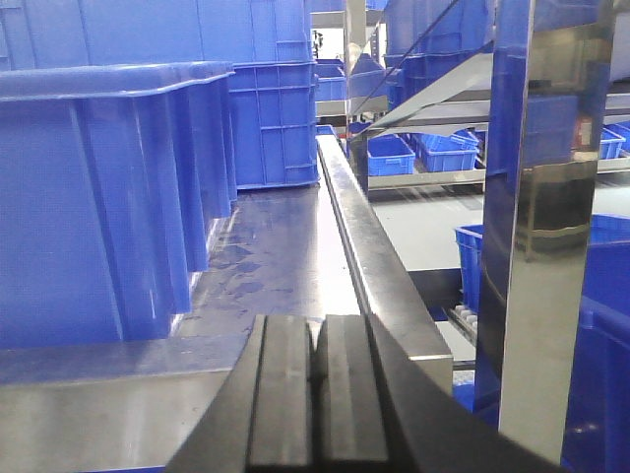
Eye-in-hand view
Query: More than 50 centimeters between the camera and the point at <190, 332>? Reply YES or NO.
Result: NO
Query: Does the point at <507, 280> or the point at <315, 342> sit farther from the camera? Answer in a sentence.
Result: Out of the point at <507, 280> and the point at <315, 342>, the one further from the camera is the point at <507, 280>.
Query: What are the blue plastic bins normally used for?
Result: They are normally used for holding and moving items.
Query: Which of the point at <409, 365> and the point at <221, 250> is at the greater distance from the camera? Answer in a sentence.
Result: Looking at the point at <409, 365> and the point at <221, 250>, the one further back is the point at <221, 250>.
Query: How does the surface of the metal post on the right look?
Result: Shiny and reflective
Query: Judging by depth only, is the steel rail near <359, 227> nearer to the viewer than the point at <340, 450>? Reply YES or NO.
Result: NO
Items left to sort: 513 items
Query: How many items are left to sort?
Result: There are 513 items left to sort.
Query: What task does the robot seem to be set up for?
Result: Handling or sorting items in bins
